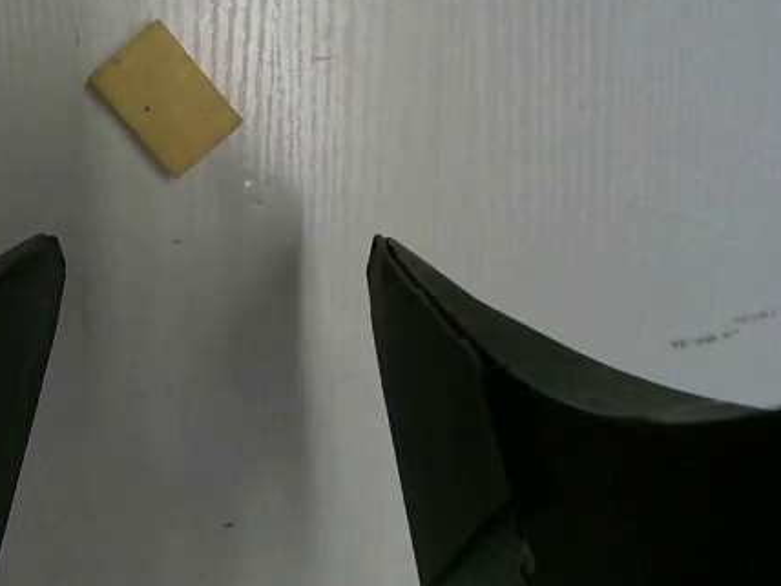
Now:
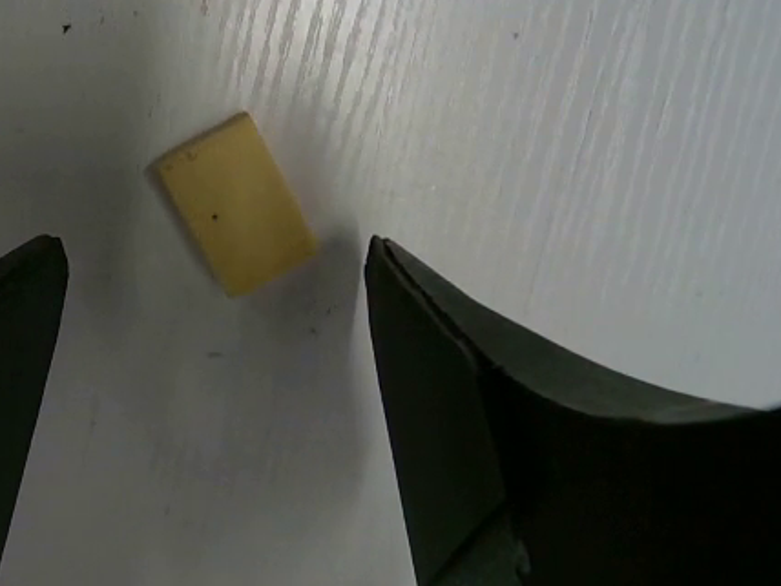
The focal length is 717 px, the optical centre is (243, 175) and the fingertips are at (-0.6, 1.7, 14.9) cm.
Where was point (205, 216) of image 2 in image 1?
[138, 110]
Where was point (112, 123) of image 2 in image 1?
[47, 55]
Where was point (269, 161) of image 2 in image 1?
[185, 56]
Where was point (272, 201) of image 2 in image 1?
[193, 87]
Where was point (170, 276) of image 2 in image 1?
[124, 177]
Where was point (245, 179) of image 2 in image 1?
[167, 73]
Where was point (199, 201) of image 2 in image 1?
[131, 98]
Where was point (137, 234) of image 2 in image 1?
[90, 149]
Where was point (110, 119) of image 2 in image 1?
[45, 52]
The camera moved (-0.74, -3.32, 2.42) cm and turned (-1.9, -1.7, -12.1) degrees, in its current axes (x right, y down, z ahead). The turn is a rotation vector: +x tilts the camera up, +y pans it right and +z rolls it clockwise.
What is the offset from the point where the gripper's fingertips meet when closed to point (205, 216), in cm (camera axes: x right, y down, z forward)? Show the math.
Match in image 1: (138, 110)
Lens distortion: small
With the camera's turn undone = (138, 110) rotated by (1.9, 1.7, 12.1) degrees = (178, 68)
Parallax in y = 68 - 216 = -148 px
Pixels from centre = 68 - 175 = -107 px
Depth = (focal length * move down - pixels from centre * move ahead) / parallax = (717 * (-3.32) - (-107) * 2.42) / (-148) = (-2380.44 - (-258.94)) / (-148) = -2121.5 / (-148) = 14.3 cm
Right of the camera = (x - centre x) * depth / focal length = (205 - 243) * 14.3 / 717 = -0.8 cm
Down from the camera = (y - centre y) * depth / focal length = (216 - 175) * 14.3 / 717 = 0.8 cm
Offset = (right, down, depth) - fingertips = (-0.8, 0.8, 14.3) - (-0.6, 1.7, 14.9) = (-0.2, -0.9, -0.6) cm
Is that point where the fingertips would close? maybe
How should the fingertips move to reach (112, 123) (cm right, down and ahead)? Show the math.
Match in image 1: (47, 55)
Lens distortion: small
With the camera's turn undone = (47, 55) rotated by (1.9, 1.7, 12.1) degrees = (100, -5)
Parallax in y = -5 - 123 = -128 px
Pixels from centre = -5 - 175 = -180 px
Depth = (focal length * move down - pixels from centre * move ahead) / parallax = (717 * (-3.32) - (-180) * 2.42) / (-128) = (-2380.44 - (-435.6)) / (-128) = -1944.84 / (-128) = 15.2 cm
Right of the camera = (x - centre x) * depth / focal length = (112 - 243) * 15.2 / 717 = -2.8 cm
Down from the camera = (y - centre y) * depth / focal length = (123 - 175) * 15.2 / 717 = -1.1 cm
Offset = (right, down, depth) - fingertips = (-2.8, -1.1, 15.2) - (-0.6, 1.7, 14.9) = (-2.2, -2.8, 0.3) cm
Is that point where the fingertips would close? no
